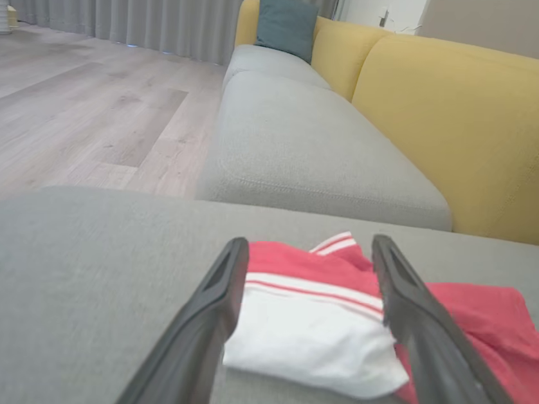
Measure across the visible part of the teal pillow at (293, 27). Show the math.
Actual size: about 43.5 cm
Endpoints: (258, 22), (313, 30)
Apparent size = sqrt((313 - 258)^2 + (30 - 22)^2) = 56 px
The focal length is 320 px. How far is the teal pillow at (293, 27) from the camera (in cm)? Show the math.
Distance = focal length * actual size / apparent size = 320 * 43.5 / 56 = 248.6 cm
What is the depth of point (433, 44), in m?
1.05
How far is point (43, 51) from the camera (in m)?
2.16
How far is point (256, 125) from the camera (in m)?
0.78
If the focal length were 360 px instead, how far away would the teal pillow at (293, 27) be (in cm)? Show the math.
Distance = focal length * actual size / apparent size = 360 * 43.5 / 56 = 279.6 cm
